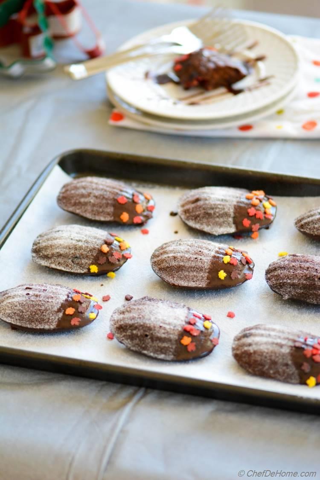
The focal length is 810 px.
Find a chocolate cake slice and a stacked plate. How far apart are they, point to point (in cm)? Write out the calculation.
Chocolate cake slice: pixel (209, 70), depth ≈ 76.3 cm
Stacked plate: pixel (198, 100), depth ≈ 76.1 cm
Difference across the image ≈ 3.1 cm
Depth difference = 76.3 - 76.1 = 0.2 cm
Distance = sqrt(difference across the image^2 + depth difference^2) = sqrt(3.1^2 + 0.2^2) = 3.1 cm
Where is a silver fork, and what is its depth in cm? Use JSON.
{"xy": [173, 43], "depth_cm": 80.0}
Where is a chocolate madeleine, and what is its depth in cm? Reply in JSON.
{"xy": [163, 329], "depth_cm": 56.4}
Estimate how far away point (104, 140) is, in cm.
76.3
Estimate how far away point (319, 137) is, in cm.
74.6
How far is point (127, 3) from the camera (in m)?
0.961
